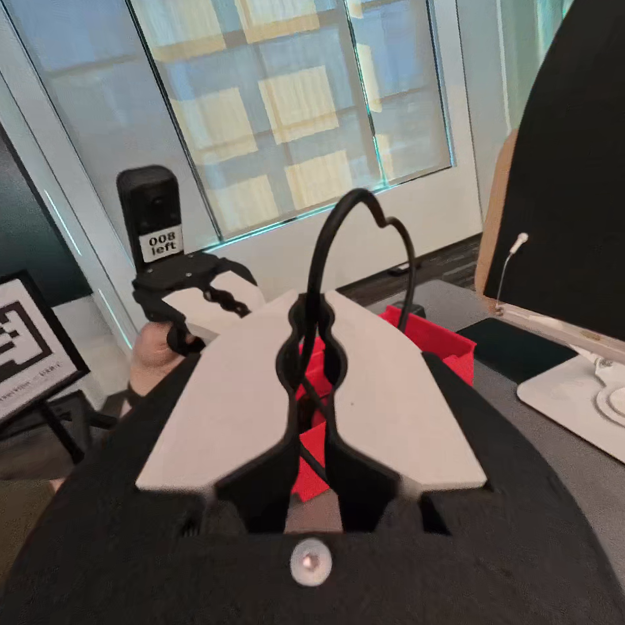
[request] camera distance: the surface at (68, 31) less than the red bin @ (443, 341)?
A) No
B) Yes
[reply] A
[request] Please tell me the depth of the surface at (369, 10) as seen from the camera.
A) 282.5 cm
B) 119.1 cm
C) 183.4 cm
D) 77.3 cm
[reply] A
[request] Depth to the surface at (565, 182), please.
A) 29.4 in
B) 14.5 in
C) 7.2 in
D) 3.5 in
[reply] B
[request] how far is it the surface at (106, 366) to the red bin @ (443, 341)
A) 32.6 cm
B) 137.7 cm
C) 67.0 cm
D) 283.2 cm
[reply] D
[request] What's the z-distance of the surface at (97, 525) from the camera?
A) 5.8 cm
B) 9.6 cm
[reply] A
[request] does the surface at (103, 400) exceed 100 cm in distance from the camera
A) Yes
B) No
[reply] A
